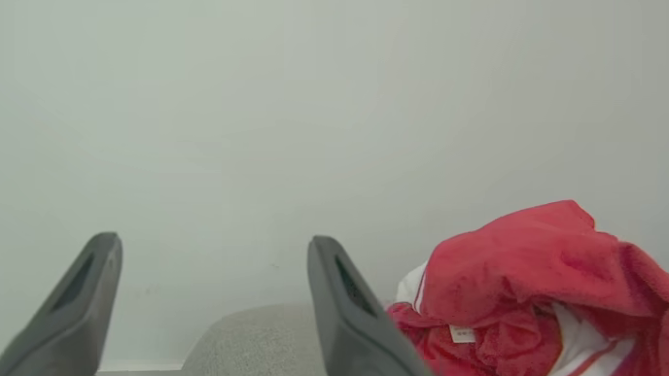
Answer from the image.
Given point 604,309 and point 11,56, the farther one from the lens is point 11,56.
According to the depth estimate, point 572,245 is 28.0 cm from the camera.
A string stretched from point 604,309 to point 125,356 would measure 62.6 cm.
